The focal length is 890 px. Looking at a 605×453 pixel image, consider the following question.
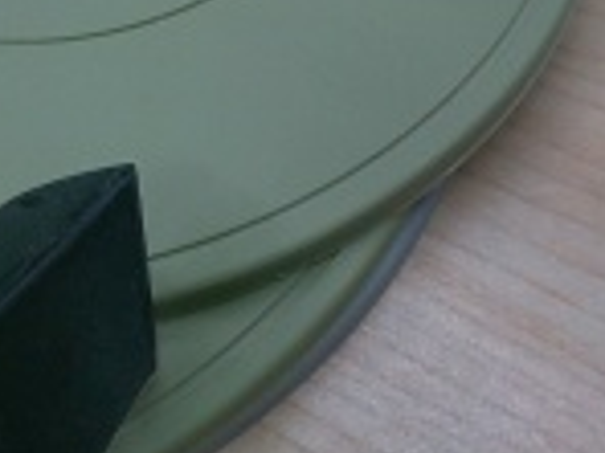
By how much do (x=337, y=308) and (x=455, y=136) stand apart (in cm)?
2.7

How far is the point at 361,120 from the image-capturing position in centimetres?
11.9

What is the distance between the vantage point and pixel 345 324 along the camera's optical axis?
11.5 centimetres

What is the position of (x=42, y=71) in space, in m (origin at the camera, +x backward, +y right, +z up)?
(-0.129, -0.035, 0.022)

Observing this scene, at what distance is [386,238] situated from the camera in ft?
0.38

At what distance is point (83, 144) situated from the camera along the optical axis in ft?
0.39

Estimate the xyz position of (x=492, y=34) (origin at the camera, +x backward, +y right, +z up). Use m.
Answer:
(-0.121, 0.027, 0.027)

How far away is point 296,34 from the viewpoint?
12.6cm

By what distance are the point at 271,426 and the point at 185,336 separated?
0.01m

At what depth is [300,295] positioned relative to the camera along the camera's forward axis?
113 millimetres

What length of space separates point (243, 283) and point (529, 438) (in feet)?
0.13

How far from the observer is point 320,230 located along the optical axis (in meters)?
0.11

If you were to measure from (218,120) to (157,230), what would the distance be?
0.02 metres

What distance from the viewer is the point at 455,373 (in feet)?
0.38

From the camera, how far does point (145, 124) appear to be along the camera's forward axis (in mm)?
123

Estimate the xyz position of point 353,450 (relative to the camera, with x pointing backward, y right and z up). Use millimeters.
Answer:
(-112, 7, -27)

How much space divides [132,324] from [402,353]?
40mm

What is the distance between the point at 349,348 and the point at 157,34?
0.170 ft
